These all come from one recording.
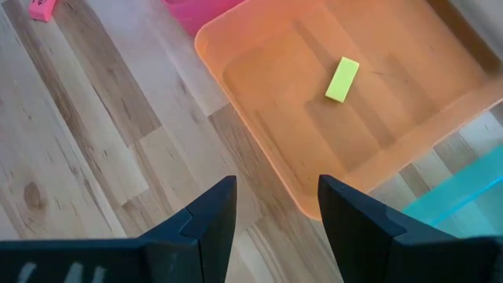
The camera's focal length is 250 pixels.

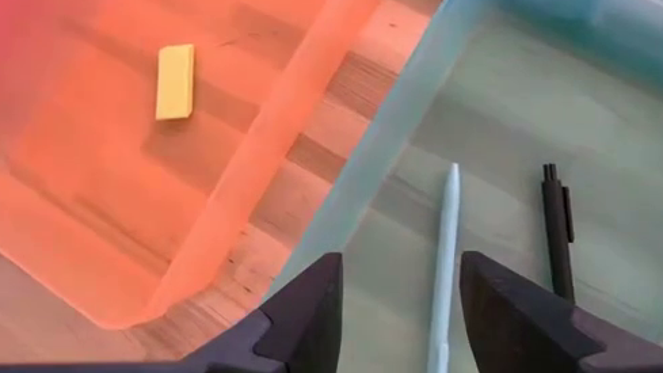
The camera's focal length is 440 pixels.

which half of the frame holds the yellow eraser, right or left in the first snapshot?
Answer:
Right
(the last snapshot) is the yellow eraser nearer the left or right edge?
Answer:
Left
